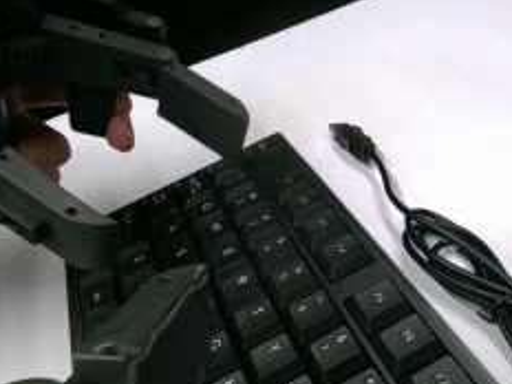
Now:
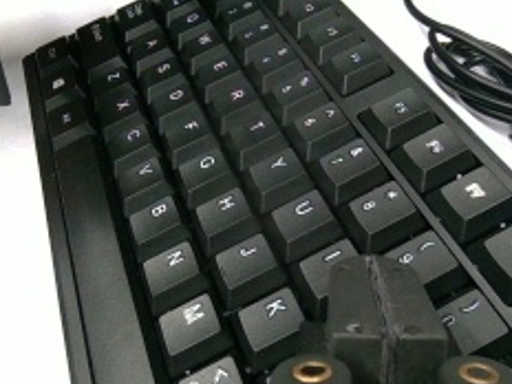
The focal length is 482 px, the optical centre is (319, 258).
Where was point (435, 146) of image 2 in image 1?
[408, 336]
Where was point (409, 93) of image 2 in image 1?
[386, 283]
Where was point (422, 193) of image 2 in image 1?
[397, 378]
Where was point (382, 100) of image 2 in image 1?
[364, 289]
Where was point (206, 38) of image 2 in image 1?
[217, 226]
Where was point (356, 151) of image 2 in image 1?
[340, 338]
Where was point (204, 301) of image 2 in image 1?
out of view
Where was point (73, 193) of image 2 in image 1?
hidden
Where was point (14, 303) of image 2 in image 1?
out of view
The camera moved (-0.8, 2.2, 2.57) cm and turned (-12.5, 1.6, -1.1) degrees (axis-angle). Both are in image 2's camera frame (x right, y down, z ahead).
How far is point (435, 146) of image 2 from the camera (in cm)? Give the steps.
Match in image 1: (408, 336)
Lens distortion: small
Corrected for the turn = (408, 336) rotated by (12.5, -1.6, 1.1) degrees = (393, 232)
Disparity in y = 232 − 146 = 86 px
Pixels from centre = 232 − 258 = -26 px
Depth = (focal length × move down − pixels from centre × move ahead) / disparity = (482 × 2.2 − (-26) × 2.57) / 86 = (1060.4 − (-66.82)) / 86 = 1127.22 / 86 = 13.1 cm
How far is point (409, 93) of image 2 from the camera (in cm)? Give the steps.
Match in image 1: (386, 283)
Lens distortion: small
Corrected for the turn = (386, 283) rotated by (12.5, -1.6, 1.1) degrees = (374, 178)
Disparity in y = 178 − 93 = 85 px
Pixels from centre = 178 − 258 = -80 px
Depth = (focal length × move down − pixels from centre × move ahead) / disparity = (482 × 2.2 − (-80) × 2.57) / 85 = (1060.4 − (-205.6)) / 85 = 1266 / 85 = 14.9 cm
